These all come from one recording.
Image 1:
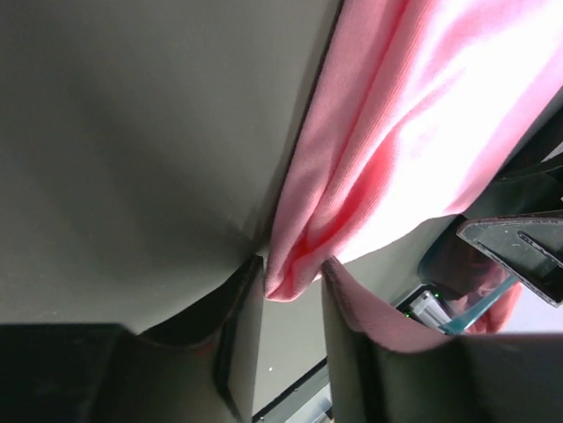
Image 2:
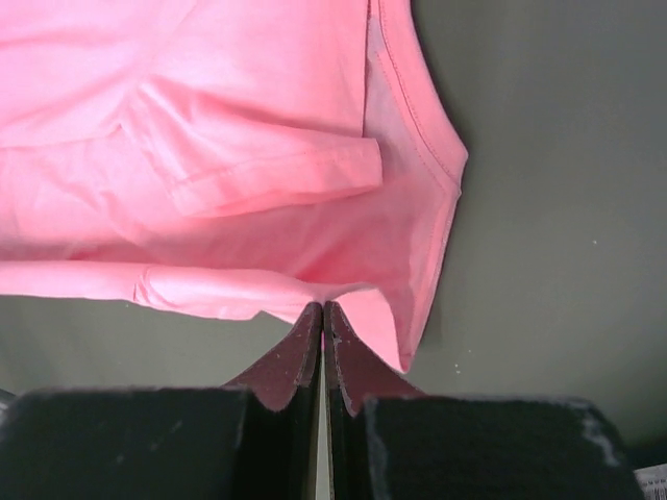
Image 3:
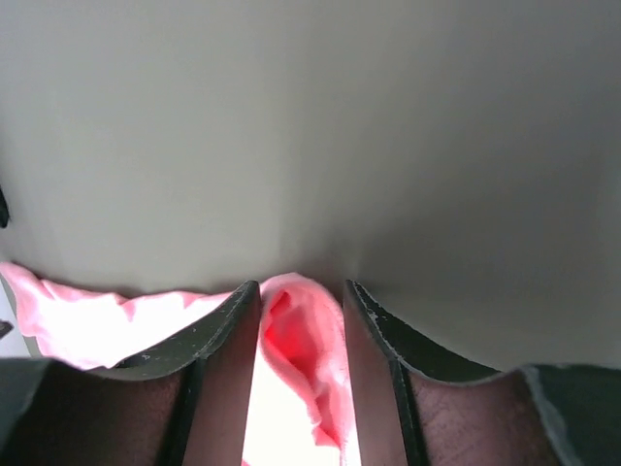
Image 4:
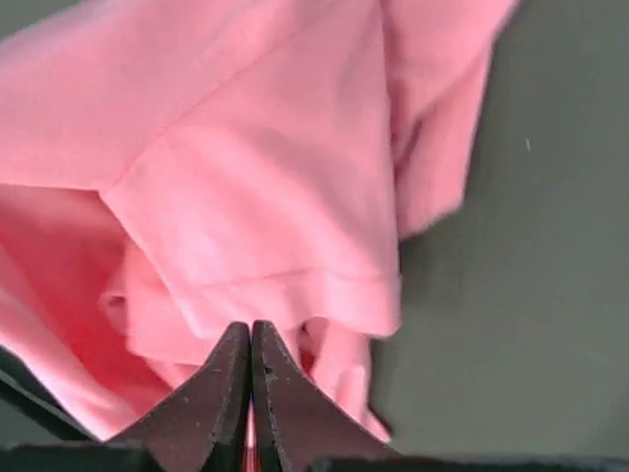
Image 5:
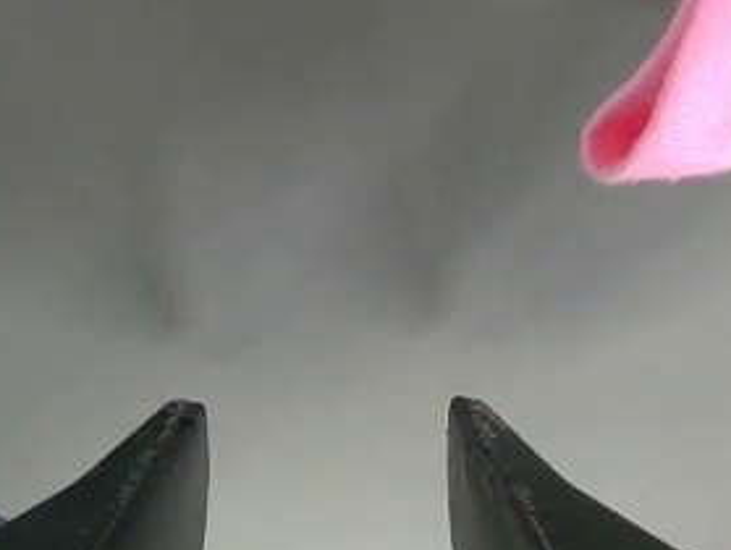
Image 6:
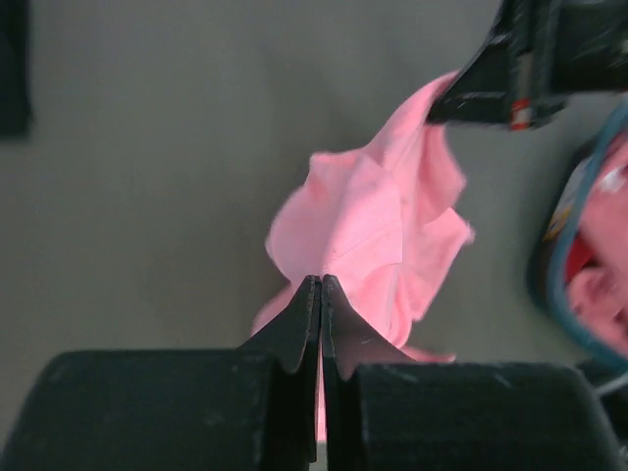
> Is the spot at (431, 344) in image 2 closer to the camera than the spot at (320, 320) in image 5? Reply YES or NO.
NO.
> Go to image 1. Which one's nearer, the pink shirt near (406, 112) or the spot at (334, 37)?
The spot at (334, 37).
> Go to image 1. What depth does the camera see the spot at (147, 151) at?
81 mm.
